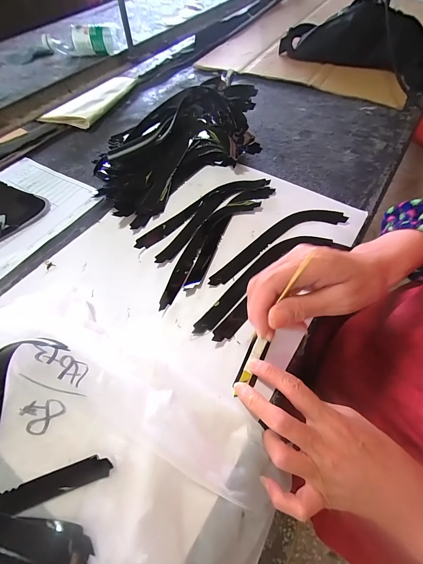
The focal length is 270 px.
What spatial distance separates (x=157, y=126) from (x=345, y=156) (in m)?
0.313

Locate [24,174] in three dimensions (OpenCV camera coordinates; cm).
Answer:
(-33.1, -18.9, 47.0)

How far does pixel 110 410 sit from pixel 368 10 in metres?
0.796

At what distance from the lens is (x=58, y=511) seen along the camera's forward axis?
0.204m

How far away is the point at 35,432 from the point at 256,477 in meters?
0.197

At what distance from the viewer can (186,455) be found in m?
0.210

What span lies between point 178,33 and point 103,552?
980mm

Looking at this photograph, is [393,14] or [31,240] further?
[393,14]

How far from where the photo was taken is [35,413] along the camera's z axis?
240mm

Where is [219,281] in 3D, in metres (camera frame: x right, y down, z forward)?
(0.009, -0.001, 0.316)

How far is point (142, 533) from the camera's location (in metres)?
0.186

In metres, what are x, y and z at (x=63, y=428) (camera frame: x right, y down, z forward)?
(-0.130, 0.130, 0.233)

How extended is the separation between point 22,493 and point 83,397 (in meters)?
0.080

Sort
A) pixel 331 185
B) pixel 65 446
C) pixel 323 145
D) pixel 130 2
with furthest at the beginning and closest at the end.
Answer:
pixel 130 2, pixel 323 145, pixel 331 185, pixel 65 446

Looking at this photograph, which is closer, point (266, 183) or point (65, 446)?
point (65, 446)

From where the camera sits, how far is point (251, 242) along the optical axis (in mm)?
349

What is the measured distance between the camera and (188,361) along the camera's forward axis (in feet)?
0.853

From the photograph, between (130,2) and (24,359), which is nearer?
(24,359)

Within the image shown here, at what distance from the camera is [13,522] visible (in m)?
0.200

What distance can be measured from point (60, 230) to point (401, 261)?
1.380ft

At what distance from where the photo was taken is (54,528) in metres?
0.198

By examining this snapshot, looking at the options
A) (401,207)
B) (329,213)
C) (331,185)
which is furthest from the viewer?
(331,185)

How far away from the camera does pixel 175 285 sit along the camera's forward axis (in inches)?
12.86
